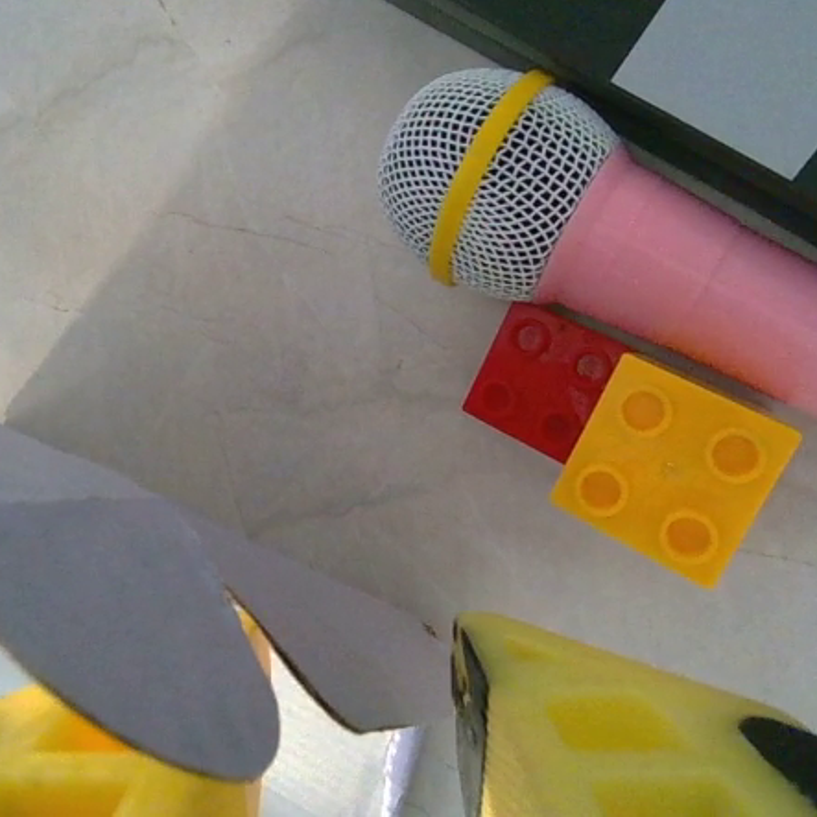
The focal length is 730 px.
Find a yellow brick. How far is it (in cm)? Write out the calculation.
Position in the image: (674, 467)
Edges: (632, 547), (714, 394)
Span in the image = √((714 - 632)² + (547 - 394)²) = 174 px
True span ≈ 3.1 cm
Depth = focal length · true span / span in the image = 730 · 3.1 / 174 = 13.0 cm
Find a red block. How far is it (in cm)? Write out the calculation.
Position in the image: (546, 369)
Edges: (514, 438), (572, 321)
Span in the image = √((572 - 514)² + (438 - 321)²) = 131 px
True span ≈ 3.2 cm
Depth = focal length · true span / span in the image = 730 · 3.2 / 131 = 17.8 cm
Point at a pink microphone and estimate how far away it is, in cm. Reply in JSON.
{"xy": [513, 190], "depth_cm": 14.7}
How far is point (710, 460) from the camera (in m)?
0.12
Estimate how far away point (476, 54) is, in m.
0.20
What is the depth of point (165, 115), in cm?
24.7
